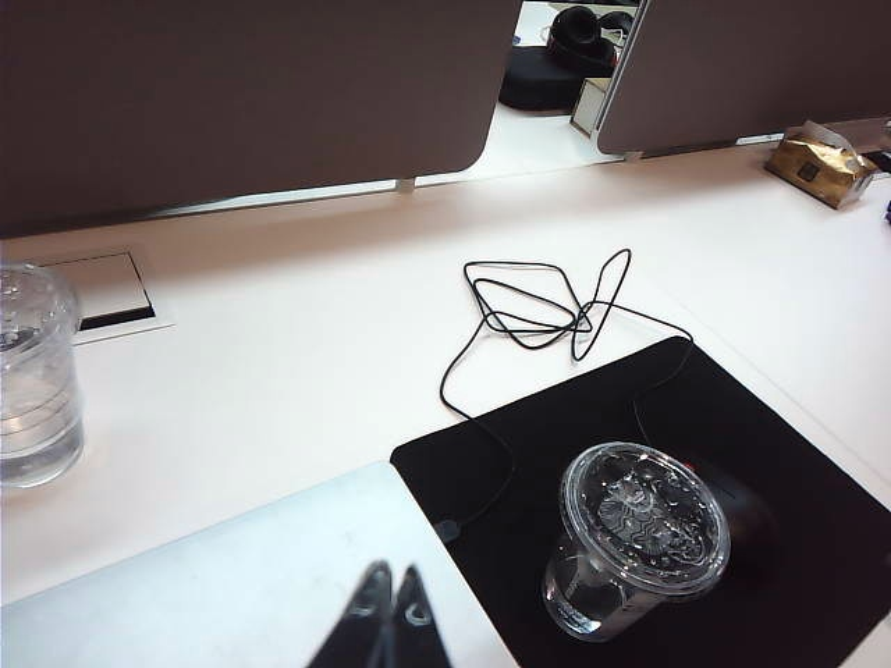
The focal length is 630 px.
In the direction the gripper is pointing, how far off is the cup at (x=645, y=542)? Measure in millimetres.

182 mm

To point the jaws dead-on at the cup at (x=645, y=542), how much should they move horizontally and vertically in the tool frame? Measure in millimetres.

109 mm to the right; 185 mm down

